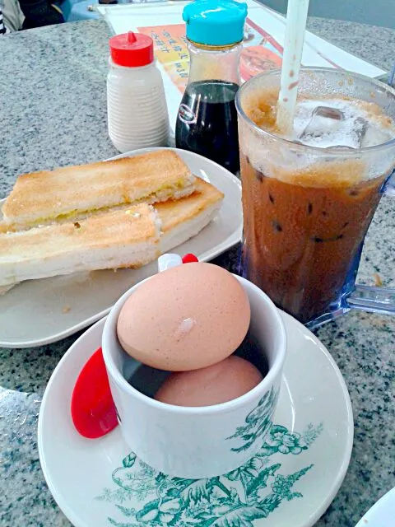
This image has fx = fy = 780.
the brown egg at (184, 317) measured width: 0.044 meters
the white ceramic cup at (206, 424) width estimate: 0.075 meters
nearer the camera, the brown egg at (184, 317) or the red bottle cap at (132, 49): the brown egg
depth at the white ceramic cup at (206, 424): 0.321 meters
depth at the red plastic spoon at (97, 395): 0.379 meters
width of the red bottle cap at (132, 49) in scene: 0.030 meters
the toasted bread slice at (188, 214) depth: 0.495 meters
